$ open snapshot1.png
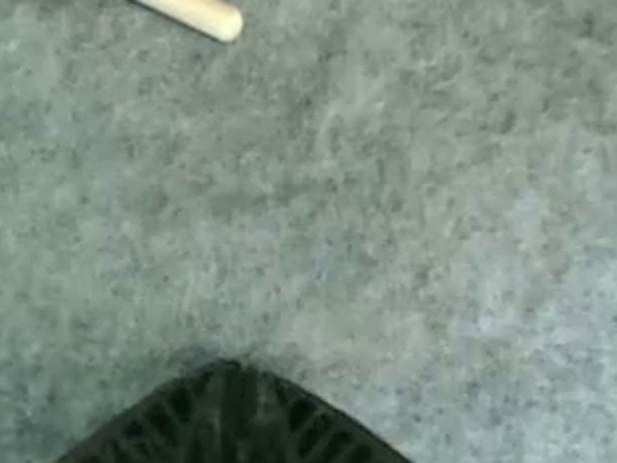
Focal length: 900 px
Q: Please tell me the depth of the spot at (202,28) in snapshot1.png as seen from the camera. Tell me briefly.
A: The depth is 6.2 inches.
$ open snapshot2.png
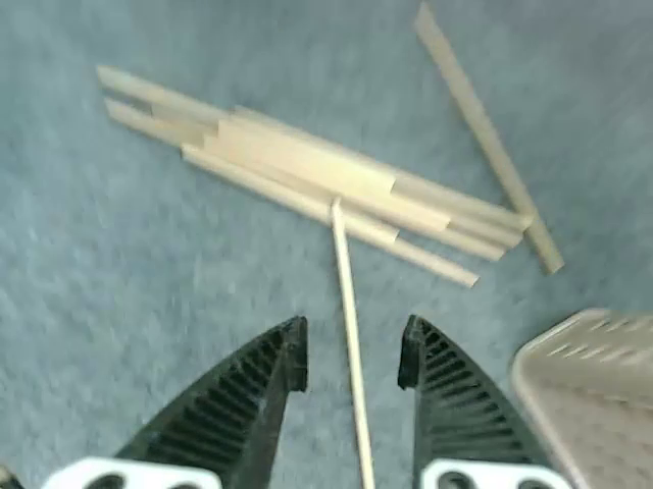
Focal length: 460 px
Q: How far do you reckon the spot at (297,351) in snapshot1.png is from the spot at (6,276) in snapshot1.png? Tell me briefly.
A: Just about 2.1 inches.
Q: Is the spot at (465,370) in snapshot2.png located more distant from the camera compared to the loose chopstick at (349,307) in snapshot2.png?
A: nope
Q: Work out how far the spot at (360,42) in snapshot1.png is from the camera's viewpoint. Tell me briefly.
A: It's about 6.2 inches away.
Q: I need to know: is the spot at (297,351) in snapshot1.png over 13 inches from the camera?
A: nope
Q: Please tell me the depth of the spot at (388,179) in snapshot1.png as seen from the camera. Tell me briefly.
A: Looks like 6.1 inches.
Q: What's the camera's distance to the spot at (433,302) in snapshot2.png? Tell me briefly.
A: Approximately 11.6 inches.
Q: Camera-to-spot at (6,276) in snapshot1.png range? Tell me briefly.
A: Depth: 6.1 inches.
